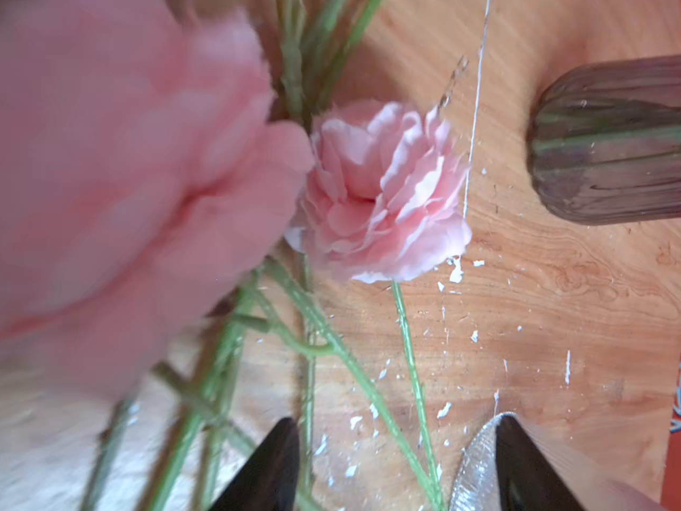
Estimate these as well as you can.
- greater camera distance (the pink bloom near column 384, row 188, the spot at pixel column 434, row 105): the spot at pixel column 434, row 105
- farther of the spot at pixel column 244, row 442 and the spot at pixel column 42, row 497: the spot at pixel column 244, row 442
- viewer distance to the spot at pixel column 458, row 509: 22.4 centimetres
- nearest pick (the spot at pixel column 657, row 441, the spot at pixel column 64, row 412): the spot at pixel column 64, row 412
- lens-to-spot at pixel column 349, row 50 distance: 15.0 centimetres
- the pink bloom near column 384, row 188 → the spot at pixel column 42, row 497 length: 13.1 centimetres
